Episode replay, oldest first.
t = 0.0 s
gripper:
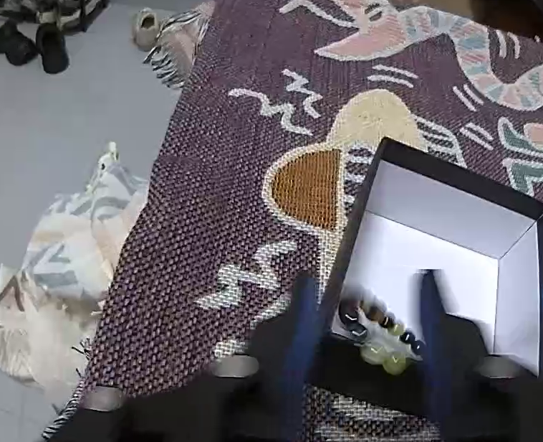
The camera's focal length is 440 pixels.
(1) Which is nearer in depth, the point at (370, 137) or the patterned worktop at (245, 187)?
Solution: The patterned worktop at (245, 187).
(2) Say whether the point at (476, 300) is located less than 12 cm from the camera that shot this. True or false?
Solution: False.
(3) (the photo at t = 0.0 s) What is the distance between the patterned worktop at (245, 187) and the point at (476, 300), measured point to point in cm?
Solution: Approx. 15.0 cm.
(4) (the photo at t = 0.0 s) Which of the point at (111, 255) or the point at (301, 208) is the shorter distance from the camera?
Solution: The point at (301, 208).
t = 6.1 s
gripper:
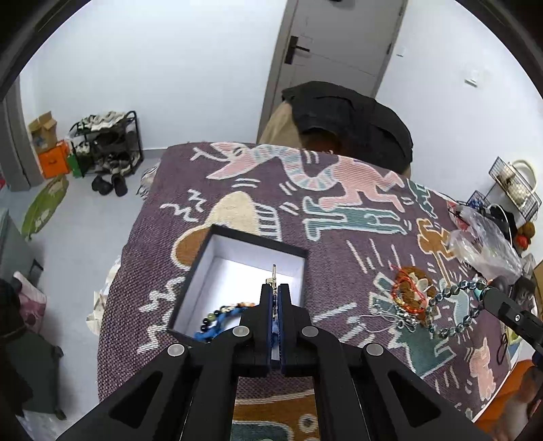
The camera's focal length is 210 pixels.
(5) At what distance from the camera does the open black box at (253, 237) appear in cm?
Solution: Approx. 21.5 cm.
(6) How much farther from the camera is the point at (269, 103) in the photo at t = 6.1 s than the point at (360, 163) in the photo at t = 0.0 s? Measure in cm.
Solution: 107.6 cm.
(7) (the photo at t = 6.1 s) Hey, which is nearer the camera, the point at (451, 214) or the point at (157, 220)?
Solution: The point at (157, 220).
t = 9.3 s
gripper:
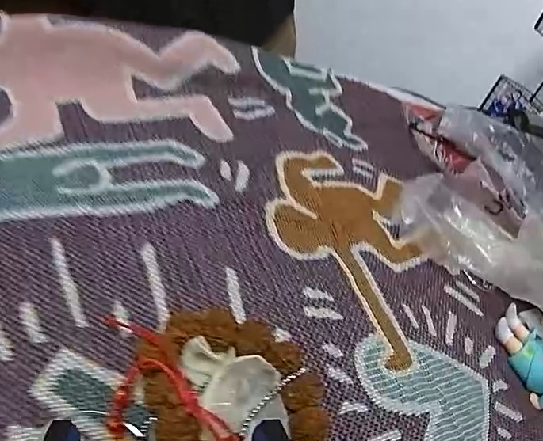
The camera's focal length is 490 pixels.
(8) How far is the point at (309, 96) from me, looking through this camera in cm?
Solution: Approx. 46.5 cm.
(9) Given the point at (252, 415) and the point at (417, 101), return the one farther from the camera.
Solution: The point at (417, 101).
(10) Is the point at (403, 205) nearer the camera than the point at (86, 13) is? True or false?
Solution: True.
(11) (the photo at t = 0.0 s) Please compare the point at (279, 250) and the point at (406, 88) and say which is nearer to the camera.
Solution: The point at (279, 250).
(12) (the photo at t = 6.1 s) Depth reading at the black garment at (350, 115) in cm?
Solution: Approx. 54.4 cm.
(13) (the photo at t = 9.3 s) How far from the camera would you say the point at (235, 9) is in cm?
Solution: Approx. 54.8 cm.
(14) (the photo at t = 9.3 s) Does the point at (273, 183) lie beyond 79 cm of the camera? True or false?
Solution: False.
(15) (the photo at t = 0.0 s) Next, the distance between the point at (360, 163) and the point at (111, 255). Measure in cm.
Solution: Approx. 24.2 cm.
